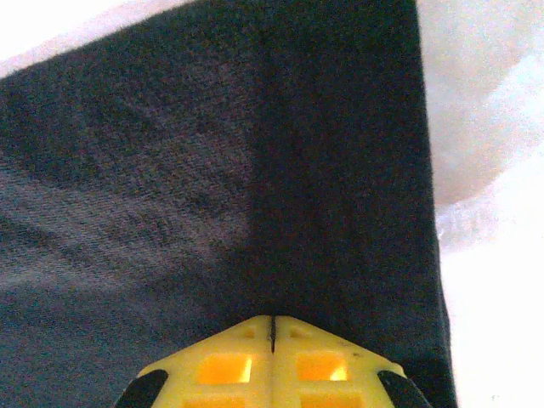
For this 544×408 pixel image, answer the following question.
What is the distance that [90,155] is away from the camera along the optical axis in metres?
0.08

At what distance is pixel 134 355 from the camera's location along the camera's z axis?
10.3 cm

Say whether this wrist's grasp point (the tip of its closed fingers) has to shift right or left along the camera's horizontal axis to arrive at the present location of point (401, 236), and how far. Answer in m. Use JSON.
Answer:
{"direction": "right", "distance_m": 0.031}

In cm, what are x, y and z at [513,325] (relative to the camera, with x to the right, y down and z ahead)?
(6.8, 3.3, 9.3)

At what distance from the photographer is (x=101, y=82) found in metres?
0.07

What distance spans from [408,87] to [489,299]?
0.204ft

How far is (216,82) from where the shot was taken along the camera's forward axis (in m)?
0.07

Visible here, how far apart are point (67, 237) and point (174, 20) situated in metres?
0.06

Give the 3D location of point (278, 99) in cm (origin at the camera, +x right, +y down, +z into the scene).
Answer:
(0.1, -2.2, 6.9)

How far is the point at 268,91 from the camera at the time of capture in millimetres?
69

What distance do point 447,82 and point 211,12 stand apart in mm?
49

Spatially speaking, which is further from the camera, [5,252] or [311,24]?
[5,252]

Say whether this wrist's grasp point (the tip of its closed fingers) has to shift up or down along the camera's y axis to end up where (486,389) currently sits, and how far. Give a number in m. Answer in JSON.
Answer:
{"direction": "down", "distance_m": 0.022}

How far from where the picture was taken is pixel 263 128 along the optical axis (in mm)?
72

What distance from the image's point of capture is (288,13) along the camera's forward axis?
6.3 cm

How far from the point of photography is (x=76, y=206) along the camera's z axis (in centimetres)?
8.0

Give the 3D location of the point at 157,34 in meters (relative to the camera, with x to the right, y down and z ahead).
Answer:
(-0.023, -0.034, 0.065)

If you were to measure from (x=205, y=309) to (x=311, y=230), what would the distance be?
0.04 m

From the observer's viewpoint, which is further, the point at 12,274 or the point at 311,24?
the point at 12,274

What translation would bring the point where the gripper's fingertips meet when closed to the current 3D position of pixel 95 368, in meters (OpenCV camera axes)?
(-0.057, 0.016, 0.013)

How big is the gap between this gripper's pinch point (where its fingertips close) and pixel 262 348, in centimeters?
2.2

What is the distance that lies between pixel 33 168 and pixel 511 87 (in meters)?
0.11

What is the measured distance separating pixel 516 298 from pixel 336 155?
65 millimetres

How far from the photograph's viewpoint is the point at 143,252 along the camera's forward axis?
0.281 ft
